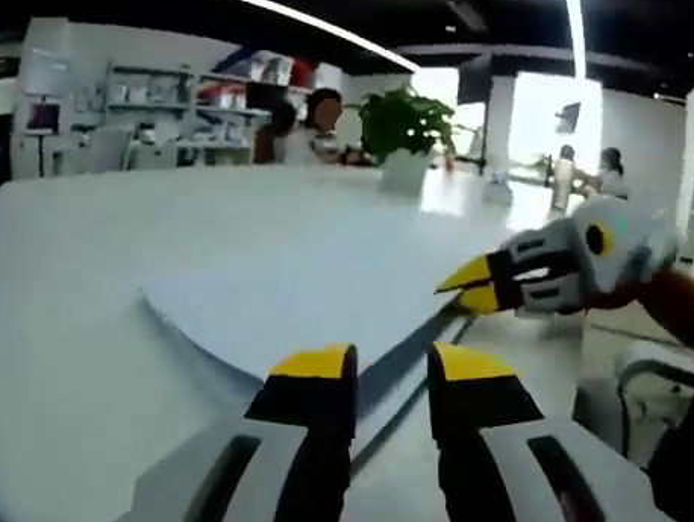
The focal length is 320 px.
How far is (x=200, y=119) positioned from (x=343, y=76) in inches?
129.61

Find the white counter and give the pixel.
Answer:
[25,327]

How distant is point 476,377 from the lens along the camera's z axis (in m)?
0.083

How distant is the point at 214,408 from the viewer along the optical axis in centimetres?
15.4

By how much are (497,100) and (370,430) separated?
6.220 meters

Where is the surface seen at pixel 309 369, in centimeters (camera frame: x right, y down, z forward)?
(-1.2, 3.5, 9.9)

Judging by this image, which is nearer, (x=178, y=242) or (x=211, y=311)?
(x=211, y=311)

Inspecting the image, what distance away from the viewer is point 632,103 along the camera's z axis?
3.285 metres

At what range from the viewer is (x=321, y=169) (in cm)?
128.9

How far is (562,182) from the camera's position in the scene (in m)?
0.860

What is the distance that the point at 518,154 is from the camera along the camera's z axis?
4.806 meters

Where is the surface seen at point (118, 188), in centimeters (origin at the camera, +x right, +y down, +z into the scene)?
(-55.6, -14.2, 61.6)

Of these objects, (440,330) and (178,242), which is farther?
(178,242)

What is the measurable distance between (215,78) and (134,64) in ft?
4.980

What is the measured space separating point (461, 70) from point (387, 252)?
2411 mm

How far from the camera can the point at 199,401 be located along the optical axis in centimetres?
15.7

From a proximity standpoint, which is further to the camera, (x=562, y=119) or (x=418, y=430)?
(x=562, y=119)

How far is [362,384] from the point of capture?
0.559 ft
